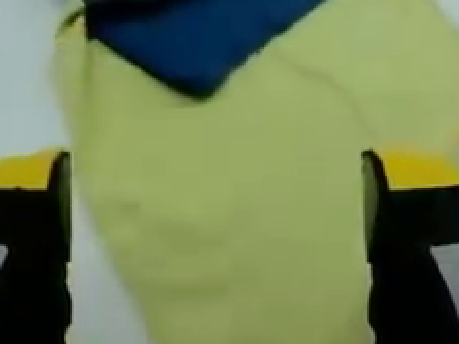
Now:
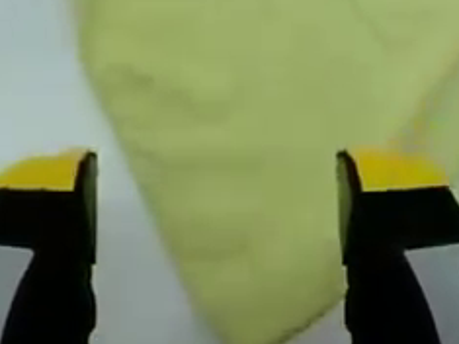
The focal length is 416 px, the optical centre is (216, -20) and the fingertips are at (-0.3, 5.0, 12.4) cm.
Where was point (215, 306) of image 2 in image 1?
out of view
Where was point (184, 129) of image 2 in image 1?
[181, 260]
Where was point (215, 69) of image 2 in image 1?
[210, 198]
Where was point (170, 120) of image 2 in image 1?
[166, 251]
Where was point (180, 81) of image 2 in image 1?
[174, 213]
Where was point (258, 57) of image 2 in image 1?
[252, 181]
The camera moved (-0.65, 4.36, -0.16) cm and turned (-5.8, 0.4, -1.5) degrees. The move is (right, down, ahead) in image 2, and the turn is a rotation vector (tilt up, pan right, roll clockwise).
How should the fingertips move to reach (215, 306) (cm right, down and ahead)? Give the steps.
In image 1: out of view, so can't triangulate
Depth ≈ 11.6 cm
Right of the camera ≈ 0.0 cm
Down from the camera ≈ 11.8 cm
Offset = (right, down, depth) - fingertips = (0.0, 11.8, 11.6) - (-0.3, 5.0, 12.4) = (0.3, 6.8, -0.8) cm
Between the fingers? no
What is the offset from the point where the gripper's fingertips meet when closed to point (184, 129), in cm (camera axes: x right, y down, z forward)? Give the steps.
In image 1: (181, 260)
Lens distortion: too large to triangulate
Depth ≈ 16.4 cm
Right of the camera ≈ -1.3 cm
Down from the camera ≈ 6.2 cm
Offset = (right, down, depth) - fingertips = (-1.3, 6.2, 16.4) - (-0.3, 5.0, 12.4) = (-1.0, 1.2, 4.0) cm
Between the fingers? no
